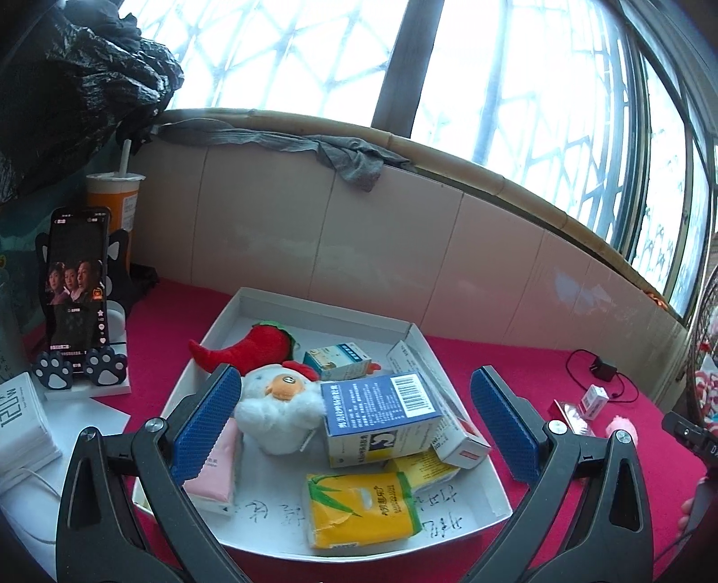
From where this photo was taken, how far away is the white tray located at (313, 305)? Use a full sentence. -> The distance from the camera to the white tray located at (313, 305) is 37.3 centimeters.
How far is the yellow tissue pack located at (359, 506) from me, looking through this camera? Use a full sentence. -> The yellow tissue pack located at (359, 506) is at a depth of 13.8 centimeters.
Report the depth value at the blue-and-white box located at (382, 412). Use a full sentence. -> The depth of the blue-and-white box located at (382, 412) is 17.7 centimeters.
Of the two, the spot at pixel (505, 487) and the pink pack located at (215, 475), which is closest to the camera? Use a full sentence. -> Between the spot at pixel (505, 487) and the pink pack located at (215, 475), the lens is nearest to the pink pack located at (215, 475).
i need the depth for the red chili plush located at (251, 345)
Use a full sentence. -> In camera coordinates, the red chili plush located at (251, 345) has a depth of 24.9 centimeters.
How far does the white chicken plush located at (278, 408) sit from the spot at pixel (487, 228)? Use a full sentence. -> The straight-line distance between the spot at pixel (487, 228) and the white chicken plush located at (278, 408) is 41.3 centimeters.
